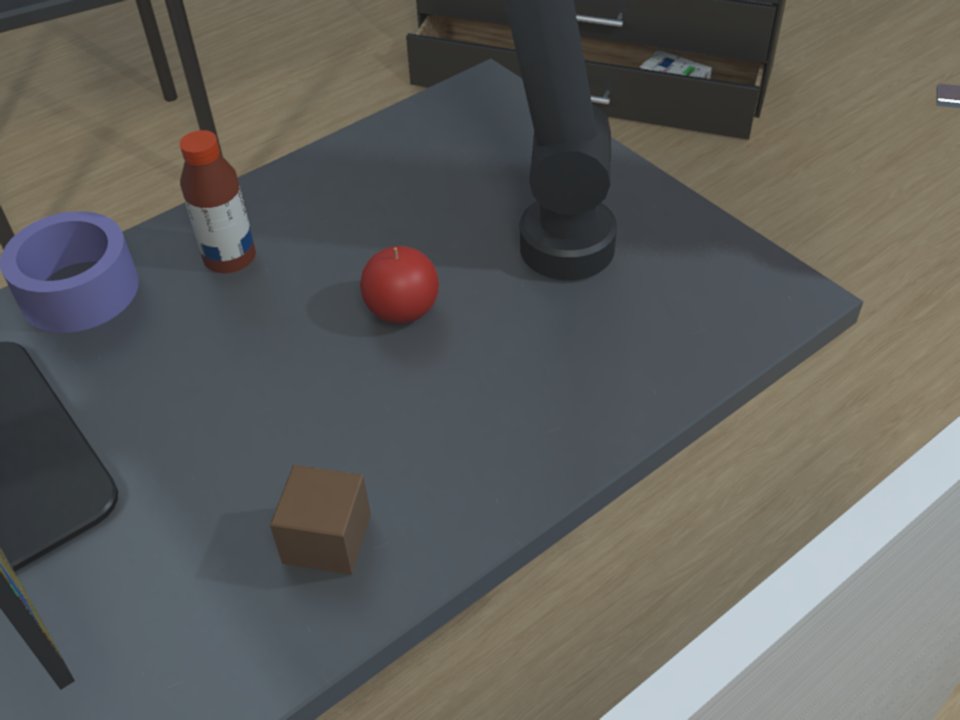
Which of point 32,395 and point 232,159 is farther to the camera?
point 232,159

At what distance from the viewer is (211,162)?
865mm

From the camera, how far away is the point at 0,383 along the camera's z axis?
0.843 metres

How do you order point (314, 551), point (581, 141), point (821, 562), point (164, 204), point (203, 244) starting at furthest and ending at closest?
point (164, 204)
point (203, 244)
point (581, 141)
point (314, 551)
point (821, 562)

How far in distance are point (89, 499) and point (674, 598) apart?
850mm

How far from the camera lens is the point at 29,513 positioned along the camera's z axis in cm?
75.8

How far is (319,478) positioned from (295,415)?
0.380ft

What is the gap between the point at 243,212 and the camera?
912mm

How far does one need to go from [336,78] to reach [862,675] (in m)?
1.884

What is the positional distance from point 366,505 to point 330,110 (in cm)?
155.7

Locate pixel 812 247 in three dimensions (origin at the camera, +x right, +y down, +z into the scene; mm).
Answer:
(580, -196, 1836)

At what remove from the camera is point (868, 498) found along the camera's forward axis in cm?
44.2

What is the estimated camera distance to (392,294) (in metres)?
0.847

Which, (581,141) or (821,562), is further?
(581,141)

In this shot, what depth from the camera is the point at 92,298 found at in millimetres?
878

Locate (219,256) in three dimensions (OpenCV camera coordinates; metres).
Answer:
(-0.228, -0.091, 0.923)

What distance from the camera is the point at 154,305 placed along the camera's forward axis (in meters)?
0.913
